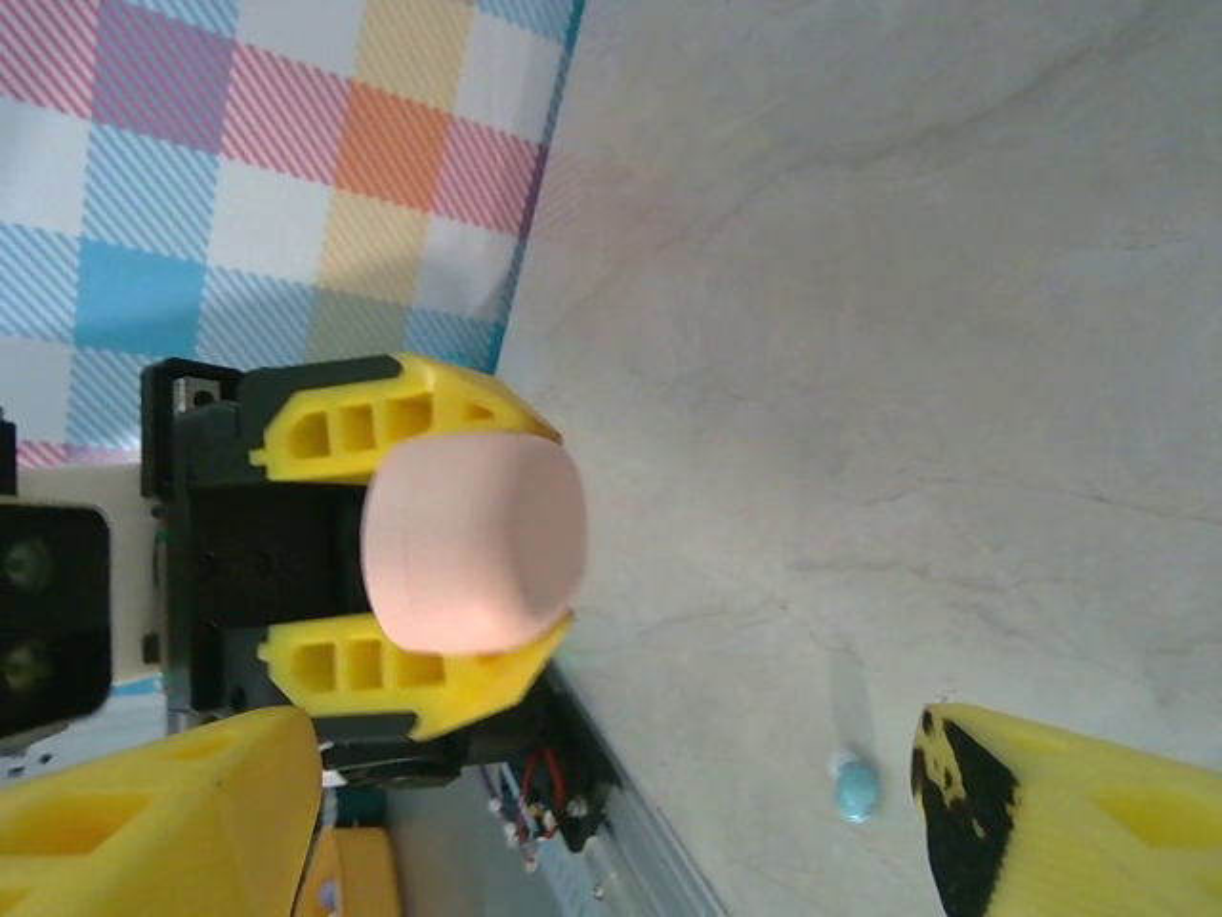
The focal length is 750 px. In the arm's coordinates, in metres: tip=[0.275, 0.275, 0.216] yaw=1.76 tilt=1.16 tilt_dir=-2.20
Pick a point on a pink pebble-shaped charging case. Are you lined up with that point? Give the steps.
Pink pebble-shaped charging case: pixel (472, 545)
Spot straight below the gripper: right of the picture
Gap right in the picture: about -0.034 m
Gap up in the picture: about 0.029 m
Picture right, in the arm's axes = (cos(yaw), sin(yaw)) = (cos(1.76), sin(1.76)) = (-0.188, 0.982)
Picture up, in the arm's axes = (-sin(yaw), cos(yaw)) = (-0.982, -0.188)
Move = gap right * picture right + gap up * picture up = -0.034 * (-0.188, 0.982) + 0.029 * (-0.982, -0.188) = (-0.022, -0.039) m
New position = tip + move = (0.275, 0.275) + (-0.022, -0.039) = (0.253, 0.236) m
Length of the move = sqrt((-0.022)^2 + (-0.039)^2) = 0.045 m
Lined up (within 0.02 m)? 0.045 >= 0.02, so no
